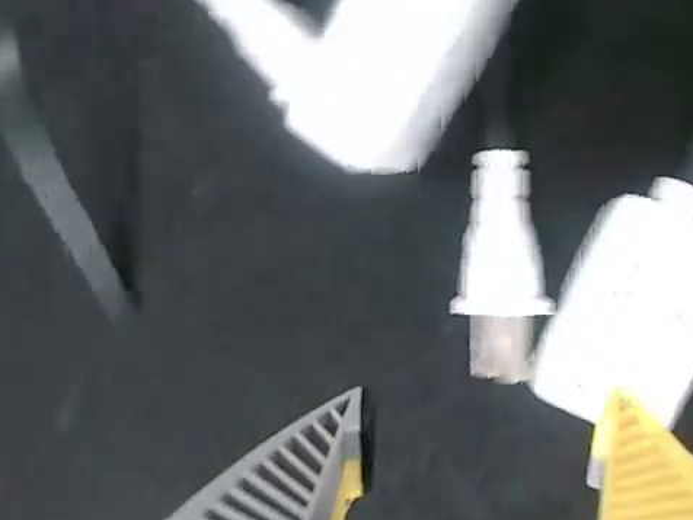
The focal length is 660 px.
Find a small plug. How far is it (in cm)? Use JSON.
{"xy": [500, 299], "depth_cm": 15.2}
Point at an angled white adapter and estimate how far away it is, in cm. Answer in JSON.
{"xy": [370, 88], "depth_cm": 13.5}
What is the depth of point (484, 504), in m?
0.179
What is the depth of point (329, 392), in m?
0.179
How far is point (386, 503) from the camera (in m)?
0.183
